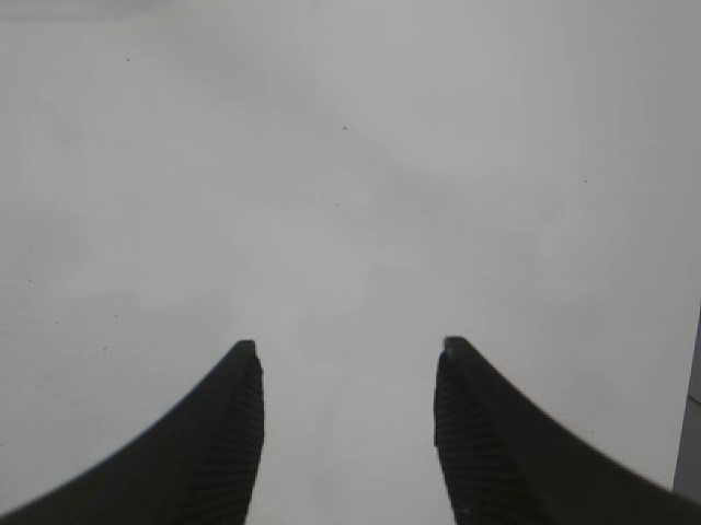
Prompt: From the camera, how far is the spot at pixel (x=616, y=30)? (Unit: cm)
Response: About 28.1 centimetres

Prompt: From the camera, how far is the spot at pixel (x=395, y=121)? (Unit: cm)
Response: About 26.7 centimetres

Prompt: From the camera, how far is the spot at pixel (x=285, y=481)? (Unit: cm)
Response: About 29.8 centimetres

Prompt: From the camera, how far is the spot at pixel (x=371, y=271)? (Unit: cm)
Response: About 28.2 centimetres

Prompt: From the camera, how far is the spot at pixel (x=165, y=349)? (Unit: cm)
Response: About 26.7 centimetres

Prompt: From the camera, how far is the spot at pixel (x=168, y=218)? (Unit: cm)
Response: About 25.4 centimetres

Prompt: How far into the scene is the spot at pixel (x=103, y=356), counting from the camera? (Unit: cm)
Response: About 26.1 centimetres

